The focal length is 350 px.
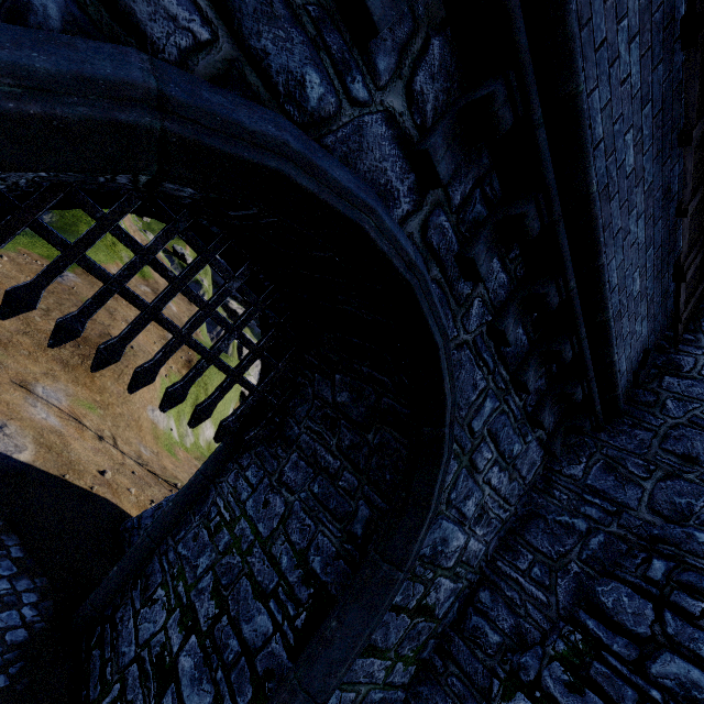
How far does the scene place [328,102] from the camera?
217 centimetres

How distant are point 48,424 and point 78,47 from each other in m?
13.1

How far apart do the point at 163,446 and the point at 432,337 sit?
19.3 metres

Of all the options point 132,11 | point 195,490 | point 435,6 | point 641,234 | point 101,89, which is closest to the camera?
point 101,89

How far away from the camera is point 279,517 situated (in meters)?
5.23

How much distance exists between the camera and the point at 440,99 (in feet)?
8.70

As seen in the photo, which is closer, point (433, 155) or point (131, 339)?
point (433, 155)

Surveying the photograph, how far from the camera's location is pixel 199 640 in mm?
4707

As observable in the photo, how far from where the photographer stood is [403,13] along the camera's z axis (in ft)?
7.52

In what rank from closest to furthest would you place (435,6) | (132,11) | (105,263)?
1. (132,11)
2. (435,6)
3. (105,263)

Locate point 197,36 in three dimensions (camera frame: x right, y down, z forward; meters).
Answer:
(-0.75, -1.53, 1.71)

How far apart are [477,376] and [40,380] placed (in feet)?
53.3

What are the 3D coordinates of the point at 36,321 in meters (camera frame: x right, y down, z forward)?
(-14.52, -1.39, 16.22)

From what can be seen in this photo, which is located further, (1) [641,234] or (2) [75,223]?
(2) [75,223]

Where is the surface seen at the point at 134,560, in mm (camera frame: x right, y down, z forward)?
(-3828, 3673, 6203)

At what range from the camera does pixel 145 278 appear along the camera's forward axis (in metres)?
34.4

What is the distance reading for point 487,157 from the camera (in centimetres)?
312

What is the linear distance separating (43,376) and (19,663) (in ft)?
38.7

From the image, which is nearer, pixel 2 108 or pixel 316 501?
pixel 2 108

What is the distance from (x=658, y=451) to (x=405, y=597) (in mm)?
4369

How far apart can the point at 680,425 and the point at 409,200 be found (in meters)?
5.75

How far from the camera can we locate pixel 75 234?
28406mm

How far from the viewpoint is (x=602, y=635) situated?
4.25m
